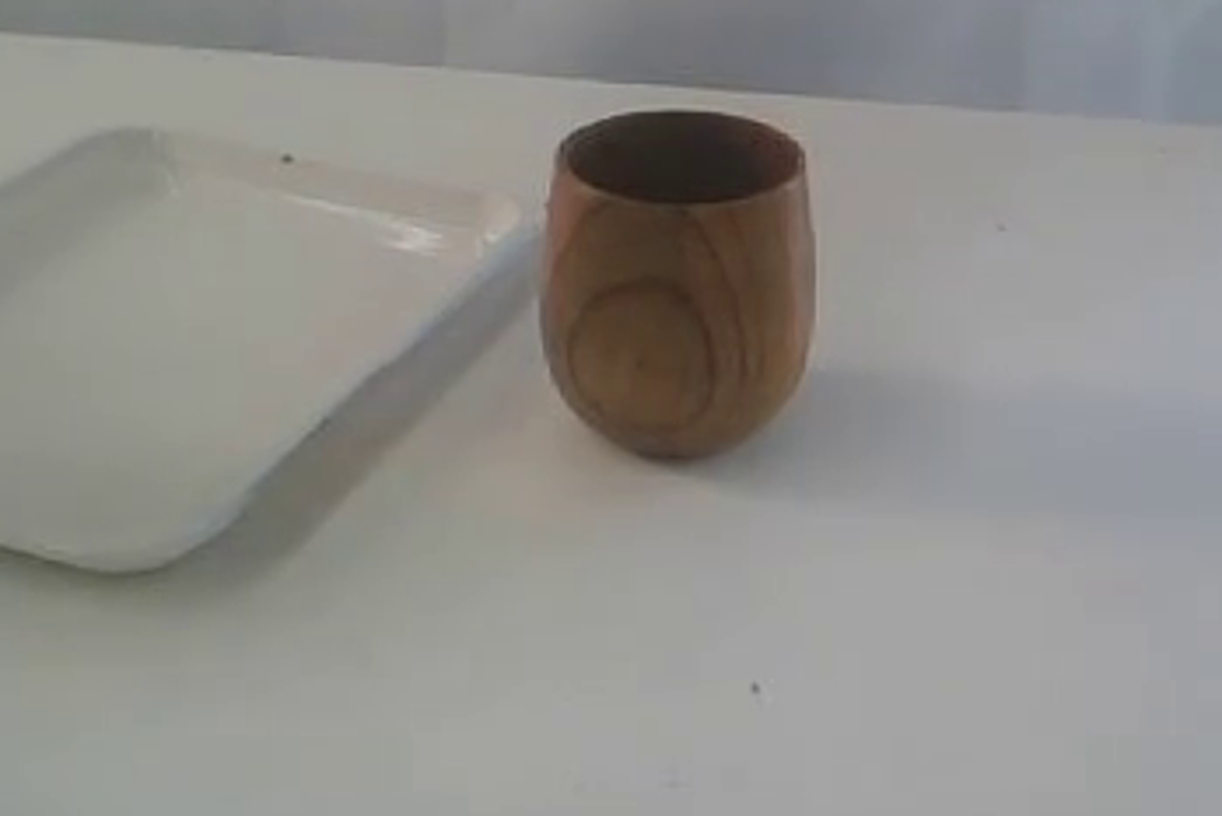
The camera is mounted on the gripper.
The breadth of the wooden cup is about 2.8 inches.
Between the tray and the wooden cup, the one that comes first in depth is the wooden cup.
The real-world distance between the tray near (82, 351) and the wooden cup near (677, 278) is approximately 7.9 inches.
